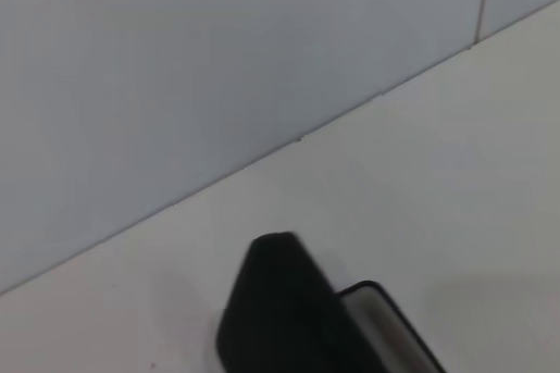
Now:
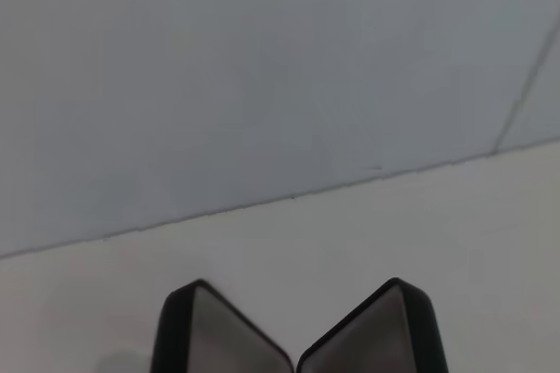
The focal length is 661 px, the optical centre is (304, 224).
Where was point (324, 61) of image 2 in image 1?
[234, 1]
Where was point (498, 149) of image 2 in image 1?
[483, 35]
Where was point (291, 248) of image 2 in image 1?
[270, 212]
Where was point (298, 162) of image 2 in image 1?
[252, 118]
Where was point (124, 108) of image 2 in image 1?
[25, 120]
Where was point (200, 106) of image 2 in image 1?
[111, 92]
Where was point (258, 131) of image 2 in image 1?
[190, 99]
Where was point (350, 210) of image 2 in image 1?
[328, 152]
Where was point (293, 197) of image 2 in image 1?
[262, 155]
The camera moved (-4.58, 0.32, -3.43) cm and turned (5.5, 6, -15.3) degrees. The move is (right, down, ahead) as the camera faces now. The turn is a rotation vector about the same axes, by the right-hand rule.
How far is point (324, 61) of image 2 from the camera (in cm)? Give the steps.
In image 1: (234, 1)
Lens distortion: small
Corrected for the turn = (234, 1) rotated by (-5.5, -6, 15.3) degrees = (219, 47)
Shift in x = 219 − 324 = -105 px
Pixels from centre = 219 − 304 = -85 px
Depth = (focal length × move right − pixels from centre × move ahead) / shift = (661 × (-4.58) − (-85) × (-3.43)) / (-105) = (-3027.38 − 291.55) / (-105) = -3318.93 / (-105) = 31.6 cm
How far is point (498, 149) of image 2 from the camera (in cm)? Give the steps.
In image 1: (483, 35)
Lens distortion: small
Corrected for the turn = (483, 35) rotated by (-5.5, -6, 15.3) degrees = (442, 147)
Shift in x = 442 − 498 = -56 px
Pixels from centre = 442 − 304 = 138 px
Depth = (focal length × move right − pixels from centre × move ahead) / shift = (661 × (-4.58) − 138 × (-3.43)) / (-56) = (-3027.38 − (-473.34)) / (-56) = -2554.04 / (-56) = 45.6 cm
